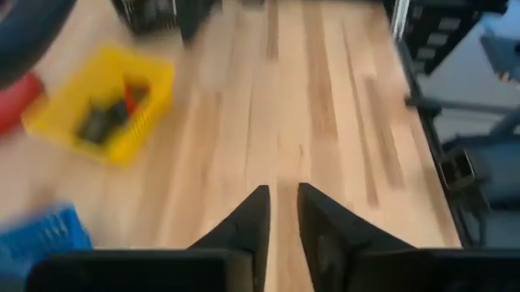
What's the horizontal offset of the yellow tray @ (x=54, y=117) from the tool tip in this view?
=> 26.8 cm left or so.
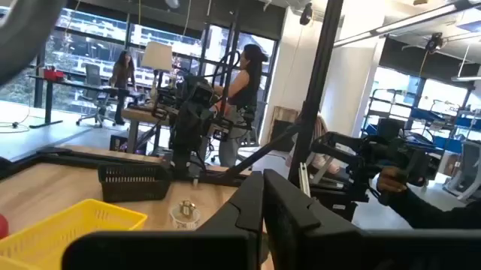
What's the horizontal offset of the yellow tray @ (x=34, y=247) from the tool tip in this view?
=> 28.0 cm left or so.
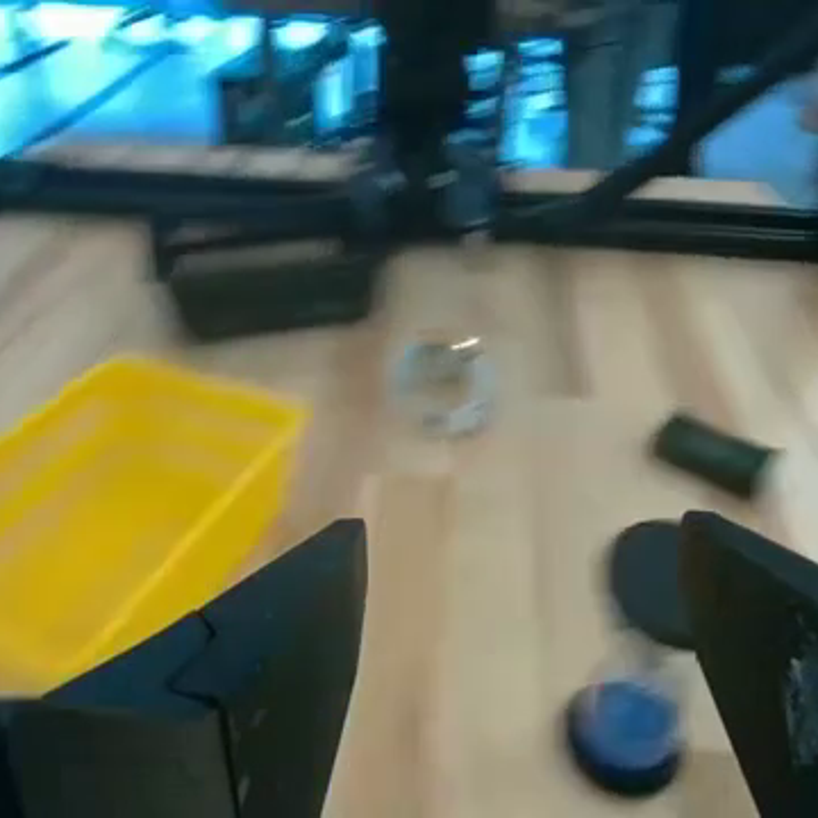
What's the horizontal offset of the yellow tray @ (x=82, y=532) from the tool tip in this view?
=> 19.1 cm left or so.
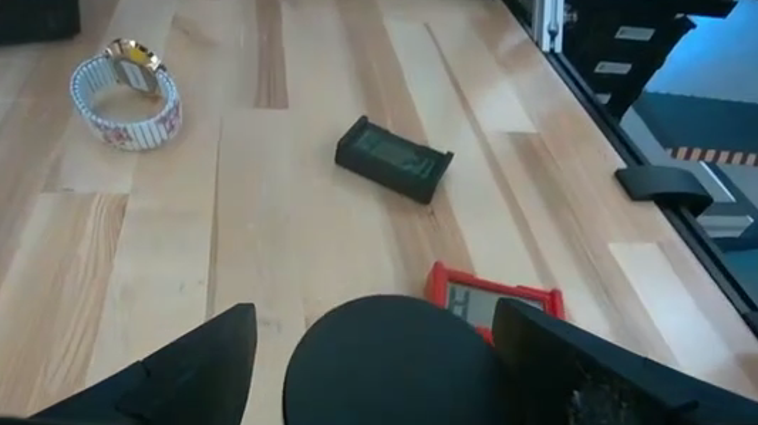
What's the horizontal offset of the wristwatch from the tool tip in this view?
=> 13.6 cm left or so.
